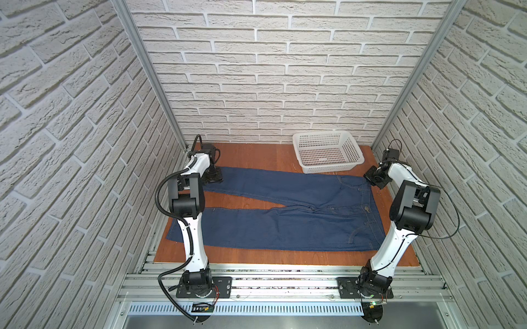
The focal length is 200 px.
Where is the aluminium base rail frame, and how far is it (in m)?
(342, 283), 0.765 m
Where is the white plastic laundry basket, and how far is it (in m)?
(336, 151), 1.229 m
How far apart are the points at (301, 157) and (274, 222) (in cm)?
44.7
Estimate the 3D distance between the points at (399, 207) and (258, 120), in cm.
81.9
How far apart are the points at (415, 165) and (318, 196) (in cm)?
46.9
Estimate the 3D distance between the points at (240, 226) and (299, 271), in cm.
31.9
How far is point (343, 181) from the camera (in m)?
1.08
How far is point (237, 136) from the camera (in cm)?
123.2
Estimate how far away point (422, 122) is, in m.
0.89
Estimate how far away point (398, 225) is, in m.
0.57
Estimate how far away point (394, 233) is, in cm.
59.1
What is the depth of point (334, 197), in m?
1.00
